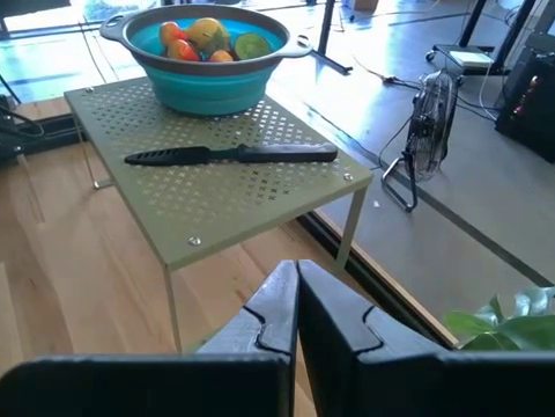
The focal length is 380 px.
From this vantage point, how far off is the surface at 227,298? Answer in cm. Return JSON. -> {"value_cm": 44.0}
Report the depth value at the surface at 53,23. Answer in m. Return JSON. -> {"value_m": 3.201}
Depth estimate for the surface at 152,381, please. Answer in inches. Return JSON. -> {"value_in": 1.3}
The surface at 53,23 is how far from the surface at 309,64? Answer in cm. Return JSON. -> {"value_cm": 228.6}
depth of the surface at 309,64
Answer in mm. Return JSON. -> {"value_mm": 3214}
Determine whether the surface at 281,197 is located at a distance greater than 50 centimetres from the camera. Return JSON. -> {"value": false}
